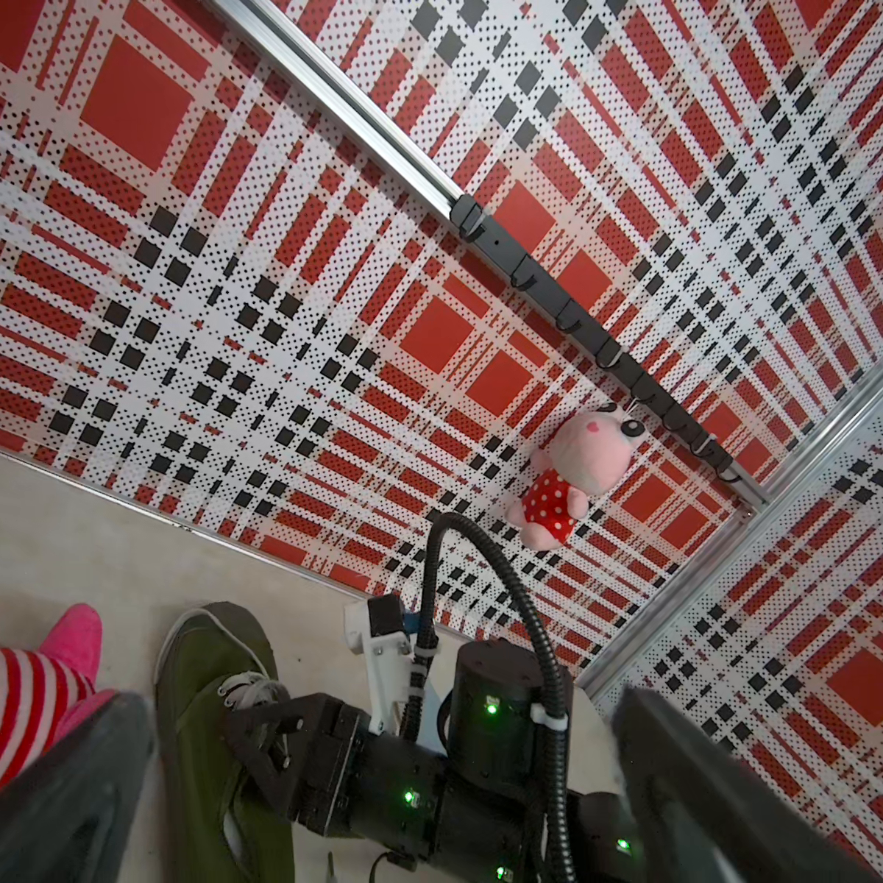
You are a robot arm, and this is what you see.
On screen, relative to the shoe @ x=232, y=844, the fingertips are higher.
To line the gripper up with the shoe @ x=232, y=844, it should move 4 in left and 10 in down.
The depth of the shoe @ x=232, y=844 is 12 in.
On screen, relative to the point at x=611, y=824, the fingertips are higher.
